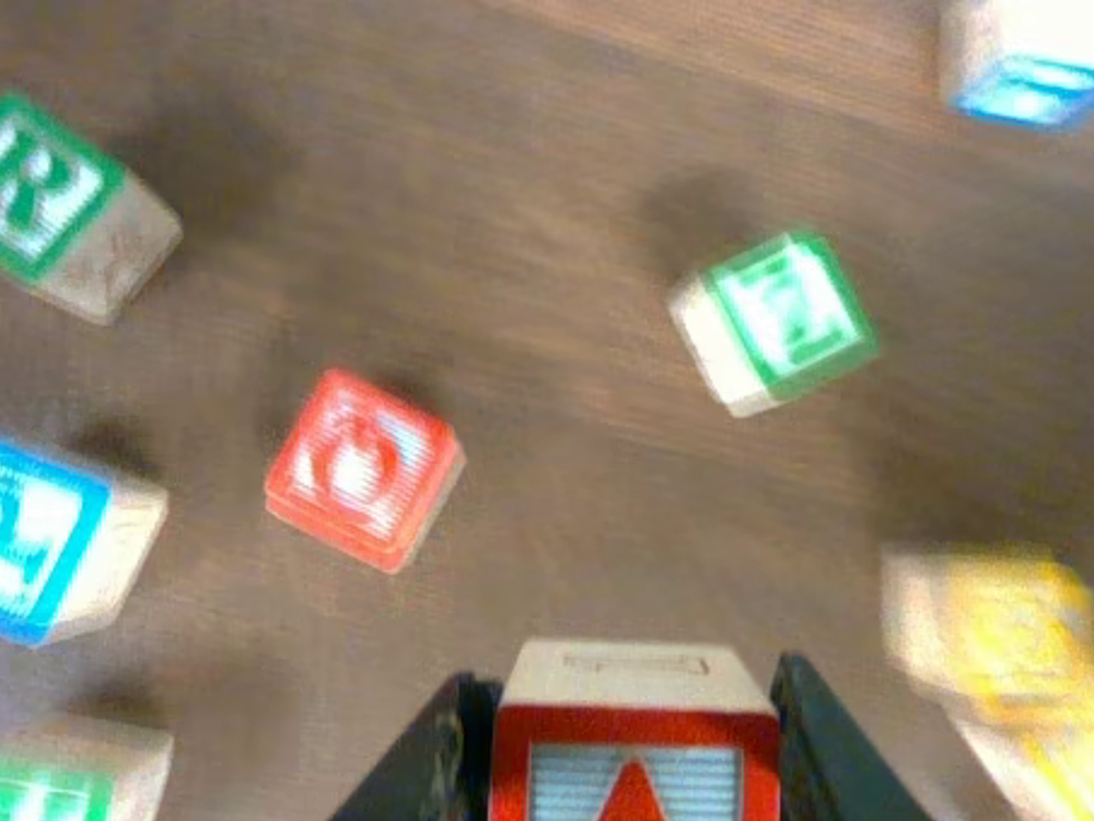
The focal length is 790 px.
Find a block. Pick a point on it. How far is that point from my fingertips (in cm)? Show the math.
Where the fingertips would meet: pixel (601, 714), depth ≈ 9.5 cm
Block: pixel (25, 191), depth ≈ 15.7 cm
Ahead = object depth − fingertip depth = 15.7 − 9.5 = 6.2 cm
Right of the fingertips ≈ -11.7 cm
Down from the fingertips ≈ -8.3 cm
Distance = √(ahead² + right² + down²) = √(6.2² + (-11.7)² + (-8.3)²) = 15.6 cm
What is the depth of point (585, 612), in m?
0.195
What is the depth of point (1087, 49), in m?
0.196
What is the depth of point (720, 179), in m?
0.212
